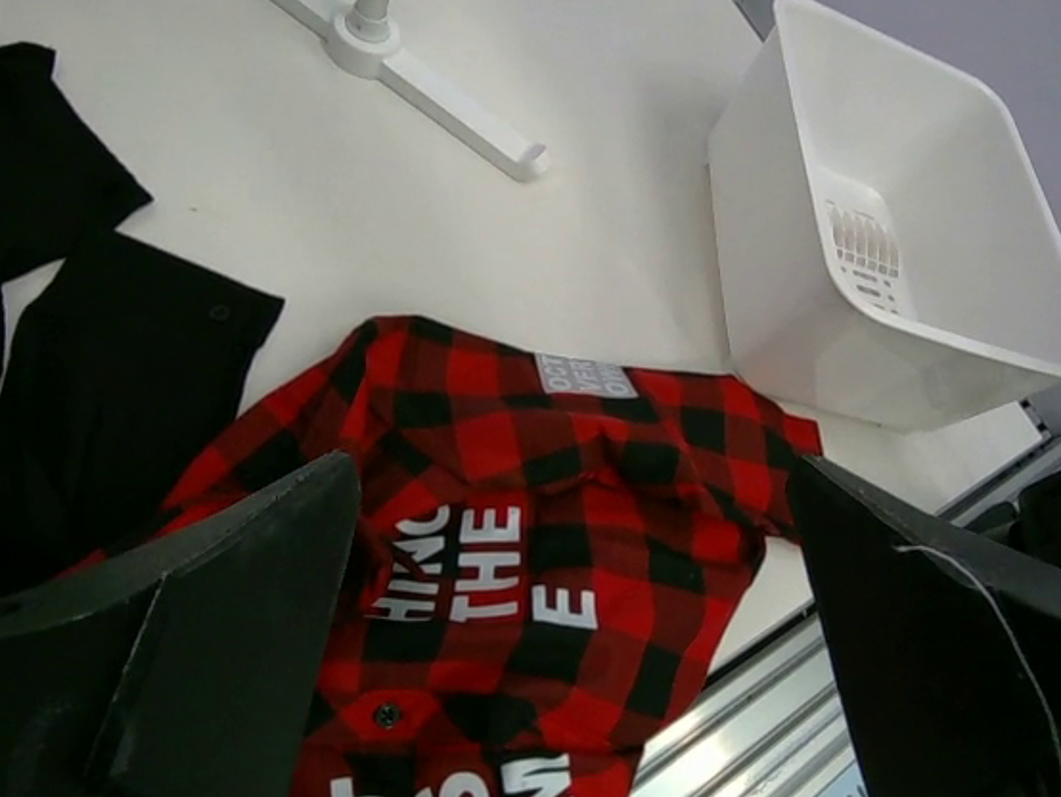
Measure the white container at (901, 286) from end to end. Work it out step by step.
True size ≈ 37.9 cm
Opposite edges: (827, 9), (939, 426)
Size in pixels = √((939 − 827)² + (426 − 9)²) = 432 px
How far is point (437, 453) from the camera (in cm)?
45.9
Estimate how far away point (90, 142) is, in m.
0.491
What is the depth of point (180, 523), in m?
0.375
